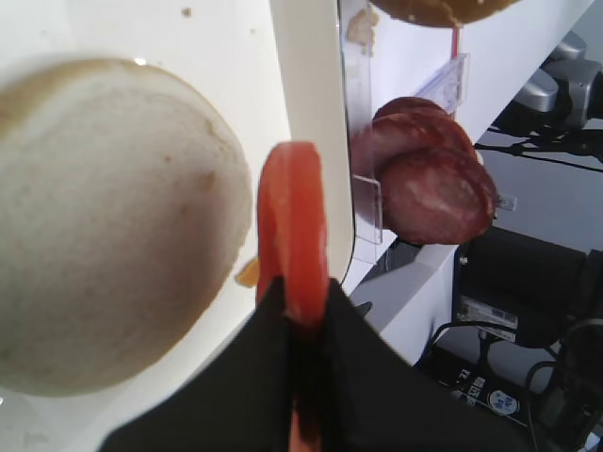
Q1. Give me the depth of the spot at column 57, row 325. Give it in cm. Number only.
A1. 11.9

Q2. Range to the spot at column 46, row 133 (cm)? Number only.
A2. 10.4

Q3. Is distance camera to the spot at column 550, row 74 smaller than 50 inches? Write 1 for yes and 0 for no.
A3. 1

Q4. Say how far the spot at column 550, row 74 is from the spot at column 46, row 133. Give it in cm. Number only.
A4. 92.6

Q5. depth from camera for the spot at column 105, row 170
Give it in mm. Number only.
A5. 117

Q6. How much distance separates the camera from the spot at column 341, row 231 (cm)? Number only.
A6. 22.6

